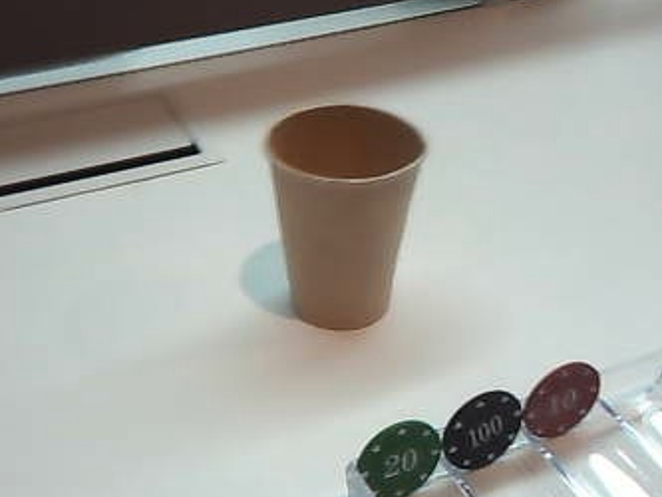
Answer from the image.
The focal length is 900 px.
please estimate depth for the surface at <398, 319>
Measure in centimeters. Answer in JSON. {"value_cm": 46.2}
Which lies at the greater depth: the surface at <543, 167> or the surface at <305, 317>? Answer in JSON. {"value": "surface at <543, 167>"}
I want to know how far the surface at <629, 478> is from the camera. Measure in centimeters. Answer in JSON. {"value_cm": 37.6}
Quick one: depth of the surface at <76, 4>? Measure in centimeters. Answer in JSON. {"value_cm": 63.7}
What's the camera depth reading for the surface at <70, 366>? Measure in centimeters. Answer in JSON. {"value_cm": 43.2}
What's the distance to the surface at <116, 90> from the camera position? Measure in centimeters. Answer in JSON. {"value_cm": 67.3}
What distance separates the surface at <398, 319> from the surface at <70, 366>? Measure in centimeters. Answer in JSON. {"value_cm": 16.5}
